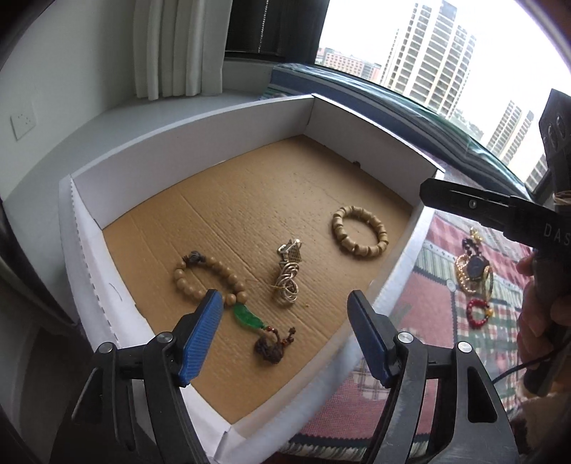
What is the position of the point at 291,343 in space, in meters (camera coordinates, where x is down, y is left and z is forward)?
(0.105, -0.008, 0.198)

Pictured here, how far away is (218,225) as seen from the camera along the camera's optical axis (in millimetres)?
270

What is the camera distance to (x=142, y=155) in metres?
0.223

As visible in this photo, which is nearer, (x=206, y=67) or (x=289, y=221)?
(x=289, y=221)

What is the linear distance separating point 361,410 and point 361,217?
0.262 m

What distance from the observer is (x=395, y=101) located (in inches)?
21.05

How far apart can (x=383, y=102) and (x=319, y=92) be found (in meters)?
0.202

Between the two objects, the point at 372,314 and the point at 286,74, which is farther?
the point at 286,74

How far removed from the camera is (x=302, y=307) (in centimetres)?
22.3

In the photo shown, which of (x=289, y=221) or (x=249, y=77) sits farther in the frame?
(x=249, y=77)

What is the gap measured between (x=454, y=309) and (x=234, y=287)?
323 mm

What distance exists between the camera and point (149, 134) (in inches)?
8.68

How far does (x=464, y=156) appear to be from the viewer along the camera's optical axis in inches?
20.95

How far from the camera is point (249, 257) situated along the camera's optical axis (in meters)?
0.249

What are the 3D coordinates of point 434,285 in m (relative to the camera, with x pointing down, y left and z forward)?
(0.074, -0.230, 0.273)

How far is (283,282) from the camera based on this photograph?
0.752 ft

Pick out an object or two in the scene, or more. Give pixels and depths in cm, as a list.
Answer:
- plaid cloth (428, 321): 23.4 cm
- green pendant charm (246, 318): 20.5 cm

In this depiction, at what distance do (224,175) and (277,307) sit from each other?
8.63 inches
